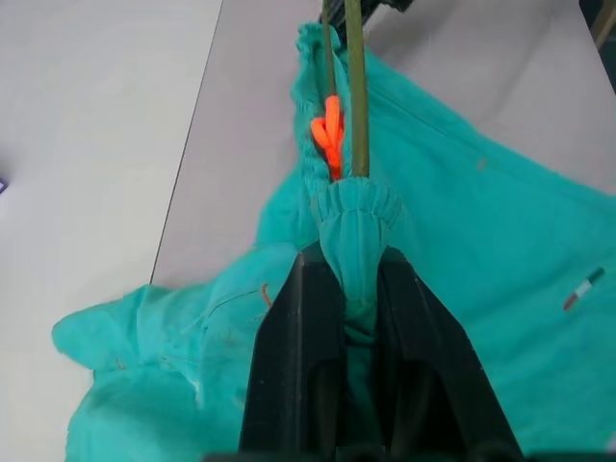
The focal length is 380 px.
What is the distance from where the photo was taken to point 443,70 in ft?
1.100

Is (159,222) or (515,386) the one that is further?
(159,222)

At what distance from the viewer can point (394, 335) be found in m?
0.063

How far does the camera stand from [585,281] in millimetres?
222

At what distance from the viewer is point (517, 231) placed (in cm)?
24.7

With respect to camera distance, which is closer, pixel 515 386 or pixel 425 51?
pixel 515 386

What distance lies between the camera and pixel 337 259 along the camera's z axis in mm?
72

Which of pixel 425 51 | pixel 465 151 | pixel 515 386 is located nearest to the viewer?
pixel 515 386

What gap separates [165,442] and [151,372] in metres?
0.051

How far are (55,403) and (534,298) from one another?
0.336 m

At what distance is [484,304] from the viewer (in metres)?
0.227

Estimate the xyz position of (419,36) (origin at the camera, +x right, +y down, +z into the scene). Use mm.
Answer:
(108, -190, 359)

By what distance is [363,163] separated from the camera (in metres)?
0.086

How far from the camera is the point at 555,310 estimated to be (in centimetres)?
21.8

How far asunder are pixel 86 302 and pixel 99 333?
0.056 metres

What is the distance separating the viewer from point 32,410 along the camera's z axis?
0.277 m

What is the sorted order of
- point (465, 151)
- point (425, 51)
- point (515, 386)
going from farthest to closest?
point (425, 51)
point (465, 151)
point (515, 386)

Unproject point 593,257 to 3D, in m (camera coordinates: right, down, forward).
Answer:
(0.181, 0.015, 0.236)

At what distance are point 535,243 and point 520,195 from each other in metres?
0.033

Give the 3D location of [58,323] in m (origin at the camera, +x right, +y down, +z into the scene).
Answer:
(-0.186, 0.068, 0.282)

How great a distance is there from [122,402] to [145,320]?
4.9 cm

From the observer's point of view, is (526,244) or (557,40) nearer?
(526,244)

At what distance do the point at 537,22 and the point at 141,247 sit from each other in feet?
1.329
